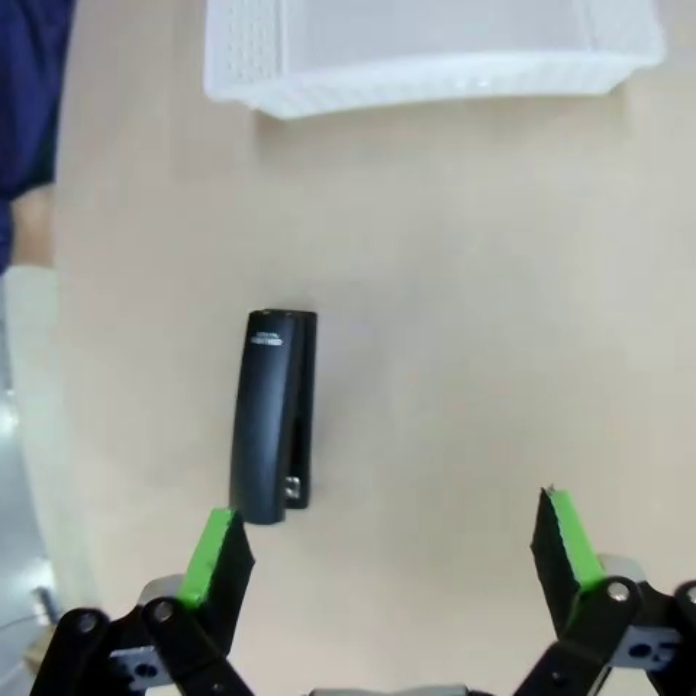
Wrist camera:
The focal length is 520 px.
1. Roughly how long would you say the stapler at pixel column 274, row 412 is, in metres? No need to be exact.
The estimate for the length of the stapler at pixel column 274, row 412 is 0.11 metres.
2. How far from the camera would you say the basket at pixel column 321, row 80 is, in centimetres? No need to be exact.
The basket at pixel column 321, row 80 has a depth from the camera of 22 centimetres.
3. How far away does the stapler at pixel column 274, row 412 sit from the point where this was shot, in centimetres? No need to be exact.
From where the picture was taken, the stapler at pixel column 274, row 412 is about 27 centimetres away.
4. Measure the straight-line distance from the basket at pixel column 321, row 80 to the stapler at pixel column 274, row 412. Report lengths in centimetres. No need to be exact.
The segment joining the basket at pixel column 321, row 80 and the stapler at pixel column 274, row 412 has a length of 17 centimetres.
